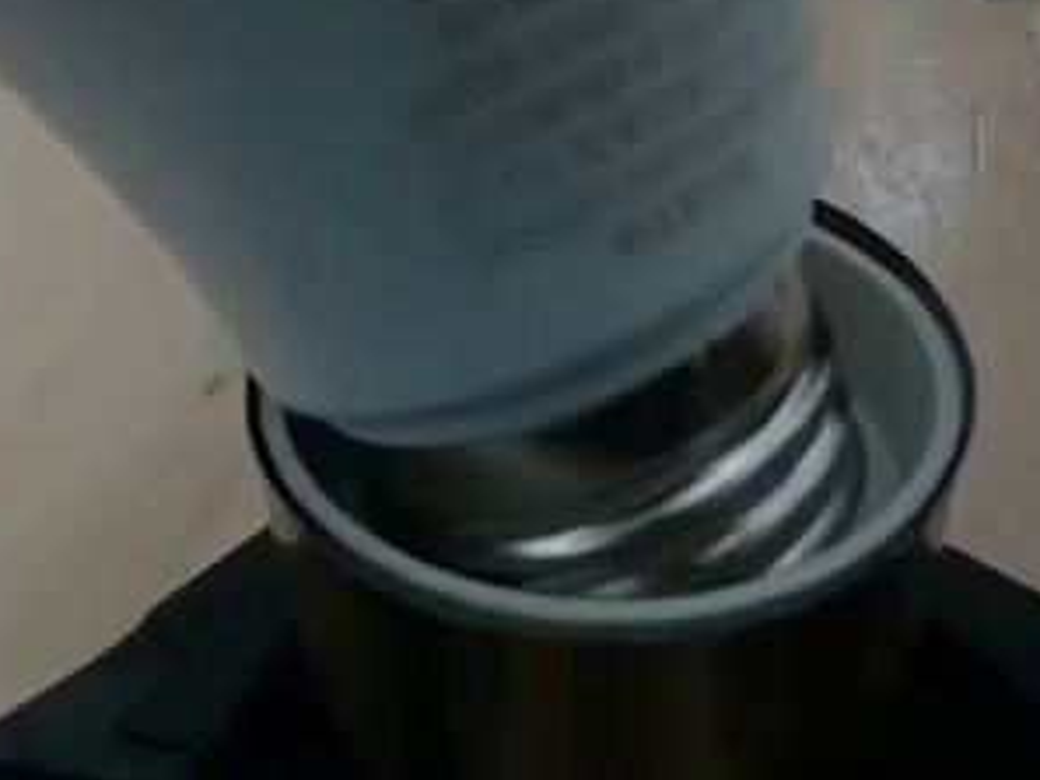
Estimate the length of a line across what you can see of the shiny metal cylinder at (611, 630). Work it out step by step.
True size ≈ 3.9 cm
Edge pixels: (331, 702), (932, 550)
Size in pixels = √((932 − 331)² + (702 − 550)²) = 620 px
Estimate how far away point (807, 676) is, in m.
0.064
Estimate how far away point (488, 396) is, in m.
0.061
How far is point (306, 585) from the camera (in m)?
0.069
